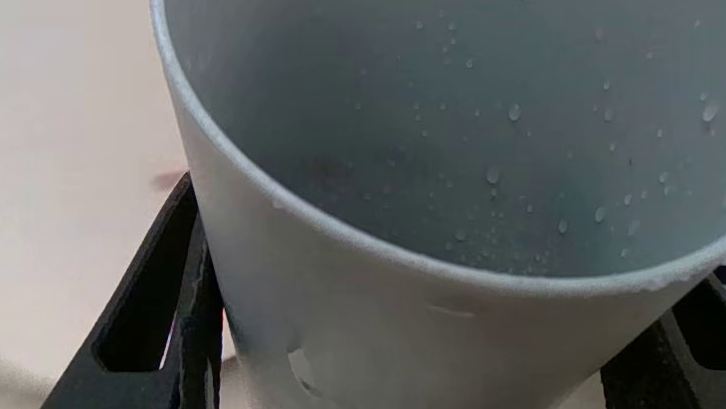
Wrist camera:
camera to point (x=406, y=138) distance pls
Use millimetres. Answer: Around 134 millimetres
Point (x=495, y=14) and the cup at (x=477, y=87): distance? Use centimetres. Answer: Around 1.5 centimetres
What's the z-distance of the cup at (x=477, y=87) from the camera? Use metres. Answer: Around 0.123 metres
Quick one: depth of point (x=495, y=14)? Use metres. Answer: Around 0.112 metres
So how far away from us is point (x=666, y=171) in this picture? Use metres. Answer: Around 0.093 metres
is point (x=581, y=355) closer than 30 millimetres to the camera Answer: No
